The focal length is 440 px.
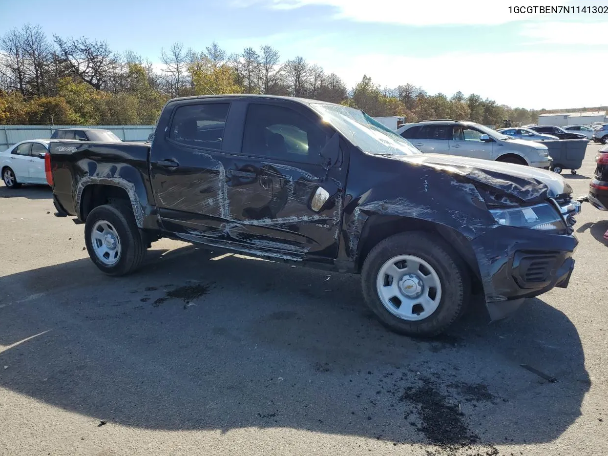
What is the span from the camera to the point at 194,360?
11.6ft

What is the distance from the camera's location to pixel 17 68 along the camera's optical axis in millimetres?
33969

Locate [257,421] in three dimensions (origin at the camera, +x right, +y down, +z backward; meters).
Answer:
(-0.29, 1.21, -2.78)

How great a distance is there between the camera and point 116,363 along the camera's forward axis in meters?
3.47

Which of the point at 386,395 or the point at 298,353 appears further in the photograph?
the point at 298,353

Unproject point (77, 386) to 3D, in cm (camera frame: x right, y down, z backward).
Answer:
(-162, 113, -317)

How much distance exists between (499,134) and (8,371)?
13323mm

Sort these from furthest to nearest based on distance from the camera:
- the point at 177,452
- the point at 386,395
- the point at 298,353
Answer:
the point at 298,353 → the point at 386,395 → the point at 177,452

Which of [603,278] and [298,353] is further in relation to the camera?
[603,278]

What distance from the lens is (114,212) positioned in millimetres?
5338

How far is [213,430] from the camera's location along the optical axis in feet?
8.84

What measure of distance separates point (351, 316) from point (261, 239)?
3.84 ft

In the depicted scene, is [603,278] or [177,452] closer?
[177,452]

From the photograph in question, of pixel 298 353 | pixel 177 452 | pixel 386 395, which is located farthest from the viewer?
pixel 298 353

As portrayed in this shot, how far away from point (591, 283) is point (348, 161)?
334 cm

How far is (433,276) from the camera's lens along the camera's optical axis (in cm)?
367

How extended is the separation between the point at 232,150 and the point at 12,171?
1268 cm

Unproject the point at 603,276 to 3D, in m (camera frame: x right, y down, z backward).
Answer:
(3.57, 0.58, -5.27)

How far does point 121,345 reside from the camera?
12.3 feet

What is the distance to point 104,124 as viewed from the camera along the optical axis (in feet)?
102

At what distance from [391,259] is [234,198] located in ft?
5.63

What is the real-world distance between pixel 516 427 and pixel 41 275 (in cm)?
553

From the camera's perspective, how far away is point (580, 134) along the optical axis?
31.5 meters
